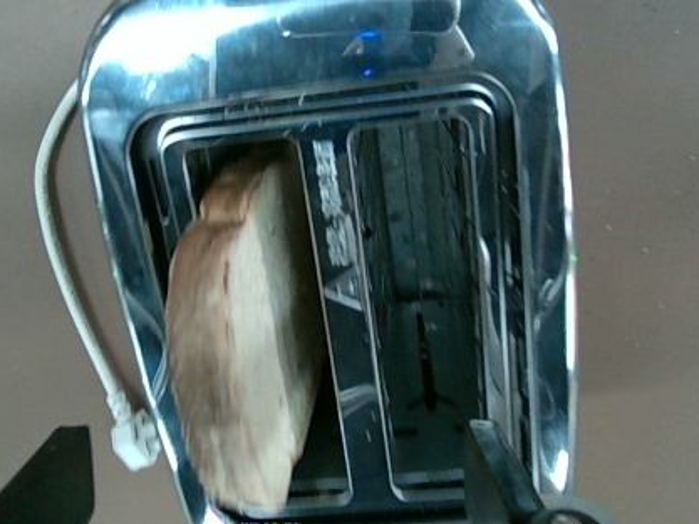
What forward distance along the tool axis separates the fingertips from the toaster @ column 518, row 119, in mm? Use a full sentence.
Only counting the approach direction, the toaster @ column 518, row 119 is forward of the fingertip plane by 33 mm.
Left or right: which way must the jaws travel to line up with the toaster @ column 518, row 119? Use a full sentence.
To line up with the toaster @ column 518, row 119, the gripper must shift right.
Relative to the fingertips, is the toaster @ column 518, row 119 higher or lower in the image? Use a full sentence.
In the image, the toaster @ column 518, row 119 appears higher than the fingertips.
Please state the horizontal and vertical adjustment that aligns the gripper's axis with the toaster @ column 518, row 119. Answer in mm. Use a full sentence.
To center the toaster @ column 518, row 119 on the tool axis, the gripper moves 68 mm right and 82 mm up.
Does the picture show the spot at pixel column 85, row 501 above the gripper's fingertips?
No.
